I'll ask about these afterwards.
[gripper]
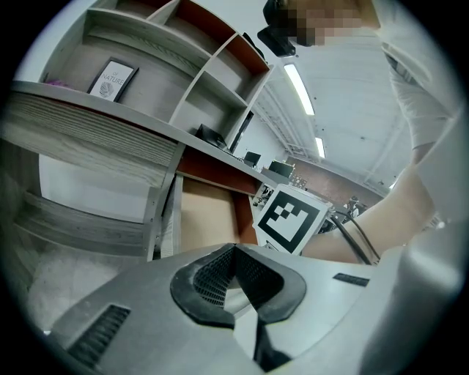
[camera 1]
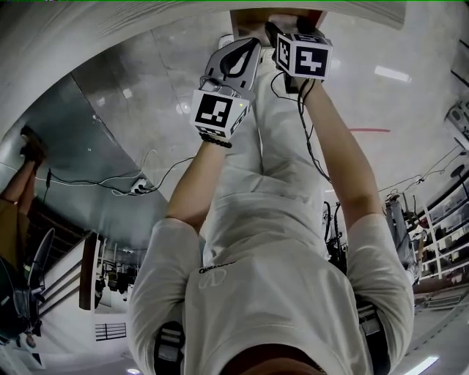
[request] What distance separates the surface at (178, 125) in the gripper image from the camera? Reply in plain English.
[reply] Depth: 17.4 inches.
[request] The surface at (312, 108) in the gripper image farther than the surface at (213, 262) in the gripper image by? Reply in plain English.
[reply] Around 60.5 inches, I think.
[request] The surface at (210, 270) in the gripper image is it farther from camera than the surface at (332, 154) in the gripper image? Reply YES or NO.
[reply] NO.
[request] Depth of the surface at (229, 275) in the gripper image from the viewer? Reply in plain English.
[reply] Roughly 3.6 inches from the viewpoint.
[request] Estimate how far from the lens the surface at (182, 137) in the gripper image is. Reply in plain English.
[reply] It's 4.0 inches away.
